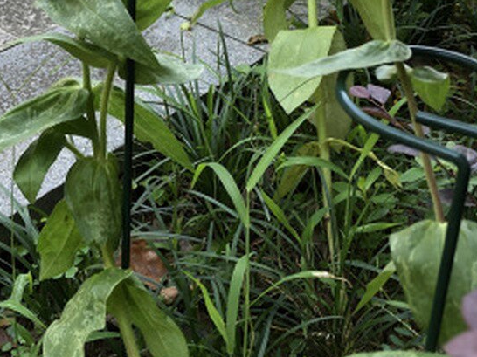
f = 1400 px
1. Identify whichever of the green plant stem at pixel (411,100) and the plant stalk at pixel (313,25) lies farther from the camera.
The plant stalk is the farther one.
2. which one is more distant the large green leaf at pixel (351,59) or point (31,168)
I think point (31,168).
3. How far is it from the green plant stem at pixel (411,100) over to the plant stalk at pixel (313,25)?
Looks like 26.4 centimeters.
4. Point (280,258) and point (247,48): which is further from the camera?
That's point (247,48).
5. Please report the distance between the lens and point (106,4).
It's roughly 72.6 centimeters from the lens.
6. Quick check: how far is point (247,48) from the large green leaf at pixel (351,59)?
Around 59.2 centimeters, point to point.
